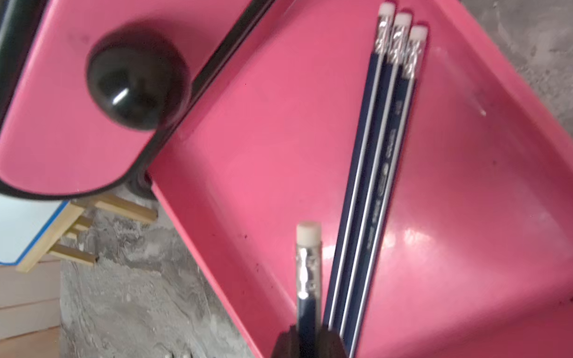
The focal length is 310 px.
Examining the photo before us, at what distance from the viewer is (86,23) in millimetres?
103

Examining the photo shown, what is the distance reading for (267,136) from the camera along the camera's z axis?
0.604ft

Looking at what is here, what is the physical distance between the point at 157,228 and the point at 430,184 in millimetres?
342

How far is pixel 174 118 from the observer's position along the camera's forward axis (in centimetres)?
11.4

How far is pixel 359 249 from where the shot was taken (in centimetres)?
16.5

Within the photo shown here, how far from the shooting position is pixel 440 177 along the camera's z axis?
143mm

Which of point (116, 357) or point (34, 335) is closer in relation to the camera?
point (116, 357)

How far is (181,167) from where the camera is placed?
0.684 ft

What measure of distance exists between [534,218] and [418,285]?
0.06m

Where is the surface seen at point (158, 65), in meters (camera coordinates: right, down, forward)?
(-0.040, -0.034, 0.102)

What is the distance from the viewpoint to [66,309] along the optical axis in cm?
58.4

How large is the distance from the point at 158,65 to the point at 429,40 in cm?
11.0

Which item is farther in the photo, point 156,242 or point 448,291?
point 156,242

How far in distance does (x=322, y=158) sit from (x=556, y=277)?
4.61 inches

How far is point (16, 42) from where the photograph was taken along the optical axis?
0.10 metres

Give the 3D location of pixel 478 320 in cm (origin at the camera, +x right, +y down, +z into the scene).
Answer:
(9.2, 6.3, 14.4)
